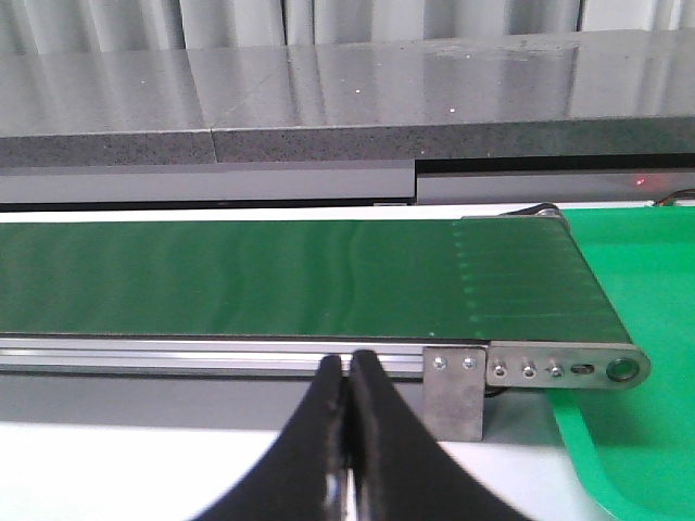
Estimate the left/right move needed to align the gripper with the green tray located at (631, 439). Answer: right by 15.9 cm
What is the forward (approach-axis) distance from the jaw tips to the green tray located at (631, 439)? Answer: ~14.4 cm
